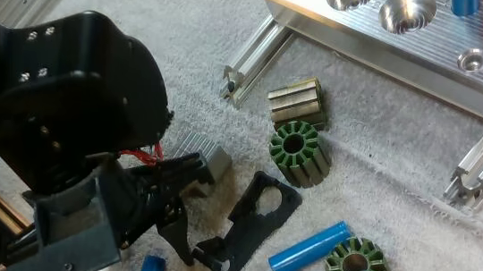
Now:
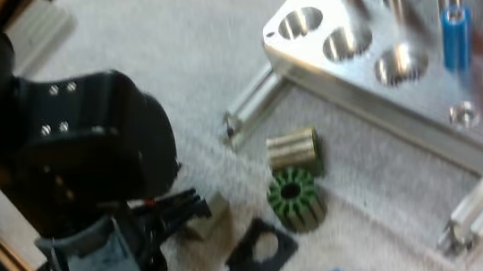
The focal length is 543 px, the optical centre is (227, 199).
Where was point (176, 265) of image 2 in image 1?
hidden
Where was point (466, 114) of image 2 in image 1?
[475, 59]
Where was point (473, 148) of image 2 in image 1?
[481, 94]
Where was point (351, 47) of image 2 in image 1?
out of view
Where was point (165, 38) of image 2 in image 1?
out of view
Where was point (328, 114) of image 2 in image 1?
[332, 65]
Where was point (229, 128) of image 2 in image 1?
[230, 82]
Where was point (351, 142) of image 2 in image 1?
[356, 93]
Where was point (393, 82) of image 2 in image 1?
[399, 29]
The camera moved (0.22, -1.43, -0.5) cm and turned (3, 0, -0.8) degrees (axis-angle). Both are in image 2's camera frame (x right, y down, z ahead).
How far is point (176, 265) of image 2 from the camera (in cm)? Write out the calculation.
Match in image 1: hidden, so can't triangulate
Depth ≈ 47.8 cm
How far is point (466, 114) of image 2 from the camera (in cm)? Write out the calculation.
Match in image 1: (475, 59)
Lens distortion: small
Corrected for the turn = (475, 59) rotated by (-3, 0, 0.8) degrees = (474, 92)
Parallax in y = 92 − 114 = -22 px
Pixels from centre = 92 − 199 = -107 px
Depth = (focal length × move down − pixels from centre × move ahead) ÷ parallax = (543 × (-1.43) − (-107) × (-0.5)) ÷ (-22) = (-776.49 − 53.5) ÷ (-22) = -829.99 ÷ (-22) = 37.7 cm
